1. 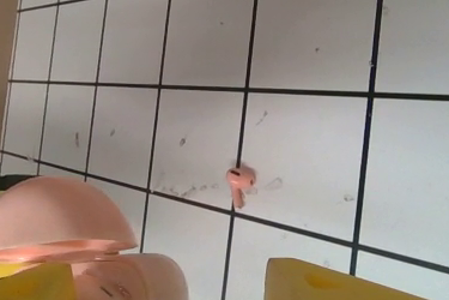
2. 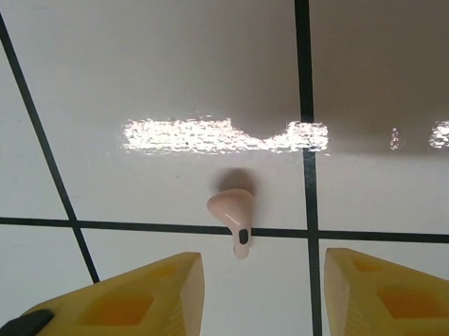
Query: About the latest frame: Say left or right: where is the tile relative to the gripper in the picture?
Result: left
